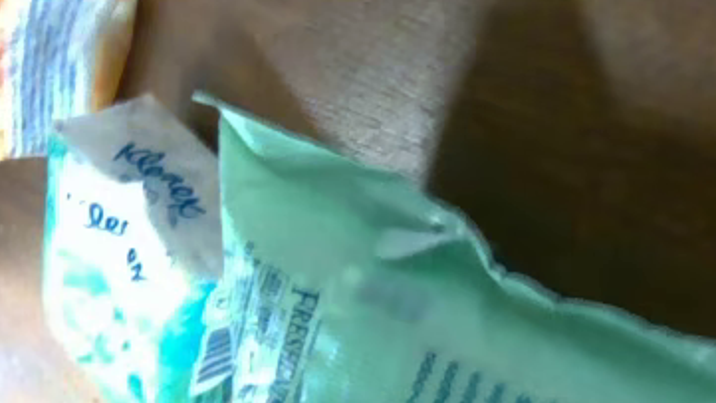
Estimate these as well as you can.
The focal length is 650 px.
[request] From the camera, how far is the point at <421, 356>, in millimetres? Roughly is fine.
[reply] 73
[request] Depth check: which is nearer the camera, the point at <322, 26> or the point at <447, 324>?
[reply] point at <447, 324>
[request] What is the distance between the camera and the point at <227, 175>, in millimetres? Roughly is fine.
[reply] 90
